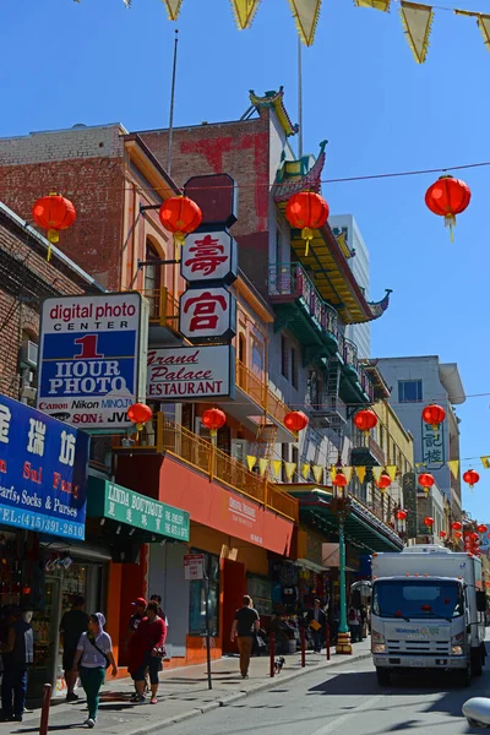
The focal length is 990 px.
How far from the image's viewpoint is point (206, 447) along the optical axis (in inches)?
947

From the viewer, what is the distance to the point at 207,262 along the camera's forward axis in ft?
76.1

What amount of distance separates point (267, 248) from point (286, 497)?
874 cm

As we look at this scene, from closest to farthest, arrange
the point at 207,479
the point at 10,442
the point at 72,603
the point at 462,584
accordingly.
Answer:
1. the point at 10,442
2. the point at 72,603
3. the point at 462,584
4. the point at 207,479

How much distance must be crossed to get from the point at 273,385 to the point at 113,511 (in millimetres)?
17402

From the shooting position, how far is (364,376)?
149ft

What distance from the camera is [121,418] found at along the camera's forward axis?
1722 centimetres

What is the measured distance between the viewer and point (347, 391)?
148ft

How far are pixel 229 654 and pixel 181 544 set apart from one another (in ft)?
17.6

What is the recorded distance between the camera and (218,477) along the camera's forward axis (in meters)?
25.1

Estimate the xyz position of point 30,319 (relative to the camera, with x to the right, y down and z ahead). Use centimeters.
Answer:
(-392, -88, 1816)

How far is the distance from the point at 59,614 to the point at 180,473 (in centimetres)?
499

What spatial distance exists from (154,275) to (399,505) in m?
41.4

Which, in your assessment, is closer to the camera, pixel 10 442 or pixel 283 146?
pixel 10 442

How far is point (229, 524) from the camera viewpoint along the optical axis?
2541 centimetres

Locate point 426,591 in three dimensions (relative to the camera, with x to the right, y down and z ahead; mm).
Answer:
(3537, 4347, 19344)

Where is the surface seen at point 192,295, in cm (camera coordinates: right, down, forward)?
(-118, -162, 2250)

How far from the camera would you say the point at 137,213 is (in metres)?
23.1

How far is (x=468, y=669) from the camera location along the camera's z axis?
1891cm

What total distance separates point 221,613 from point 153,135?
59.8ft

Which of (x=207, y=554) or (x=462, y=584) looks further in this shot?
(x=207, y=554)

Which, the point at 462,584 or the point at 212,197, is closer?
the point at 462,584

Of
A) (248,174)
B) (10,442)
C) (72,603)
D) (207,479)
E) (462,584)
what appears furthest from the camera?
(248,174)
